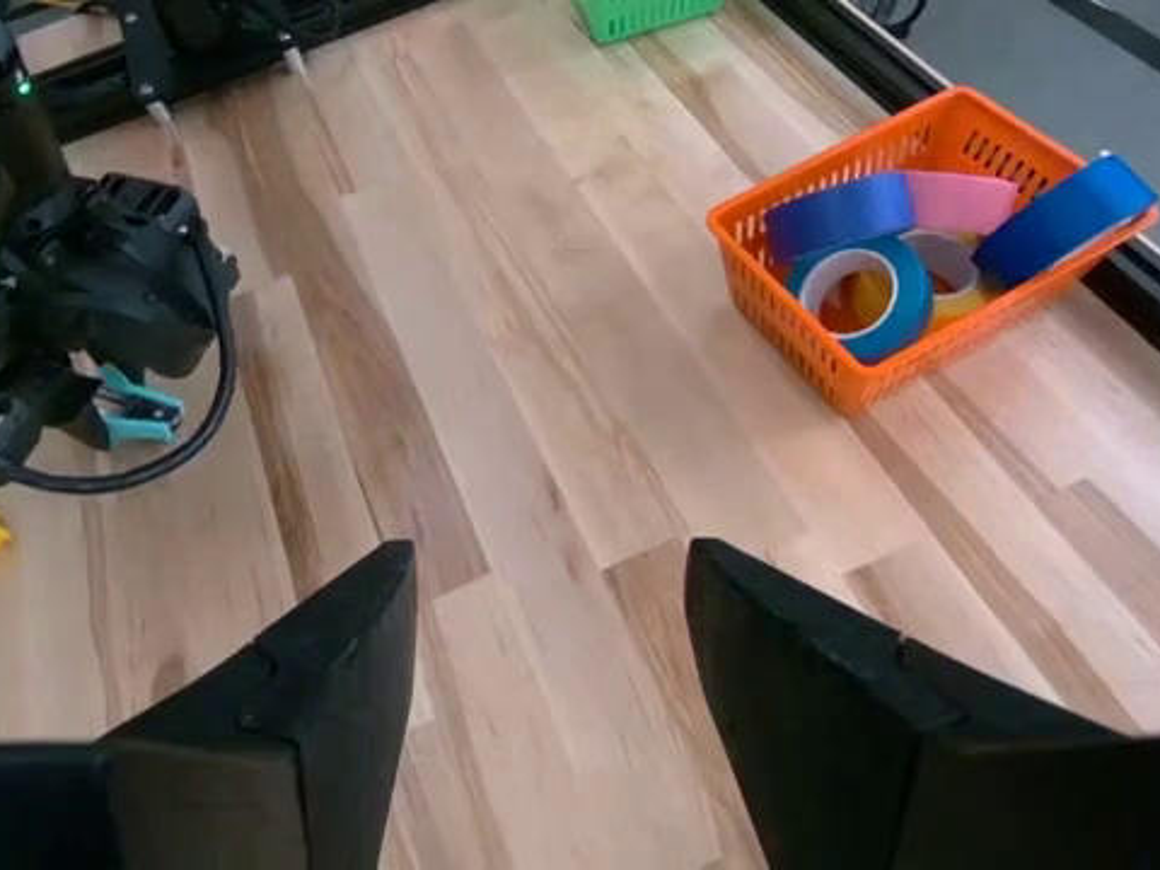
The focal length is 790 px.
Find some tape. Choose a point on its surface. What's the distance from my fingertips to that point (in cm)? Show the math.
Where the fingertips would meet: at (564, 569), depth ~ 10.9 cm
Tape: at (1098, 196), depth ~ 30.1 cm
Forward = object depth - fingertip depth = 30.1 - 10.9 = 19.2 cm
Right of the fingertips ~ 22.6 cm
Down from the fingertips ~ -11.1 cm
Straight-line distance = sqrt(forward**2 + right**2 + down**2) = sqrt(19.2**2 + 22.6**2 + (-11.1)**2) = 31.7 cm
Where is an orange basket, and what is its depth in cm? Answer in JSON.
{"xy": [953, 134], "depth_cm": 38.8}
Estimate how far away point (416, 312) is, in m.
0.44
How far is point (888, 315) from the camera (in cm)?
33.8
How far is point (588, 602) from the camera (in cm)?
33.9
